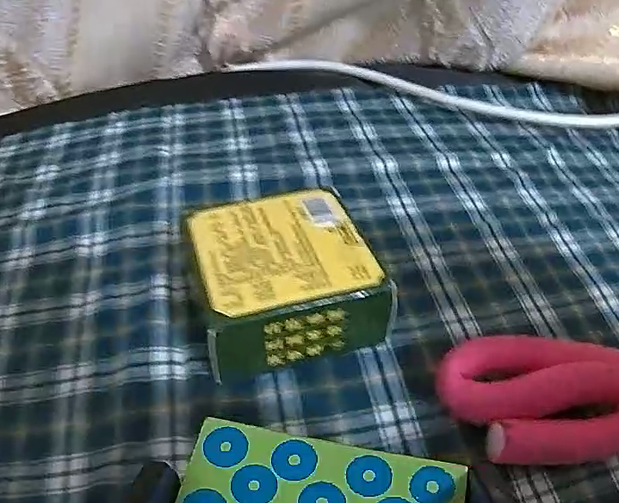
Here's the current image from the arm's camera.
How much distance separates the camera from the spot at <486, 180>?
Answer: about 29.9 cm
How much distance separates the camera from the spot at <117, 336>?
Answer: about 20.6 cm
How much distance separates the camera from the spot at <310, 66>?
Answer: about 39.8 cm
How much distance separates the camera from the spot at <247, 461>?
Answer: about 11.0 cm
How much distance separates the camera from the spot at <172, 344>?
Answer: about 20.3 cm
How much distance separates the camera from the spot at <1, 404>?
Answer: about 18.0 cm
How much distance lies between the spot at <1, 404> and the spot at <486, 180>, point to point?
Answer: about 26.6 cm
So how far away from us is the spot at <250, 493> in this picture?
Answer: about 10.5 cm
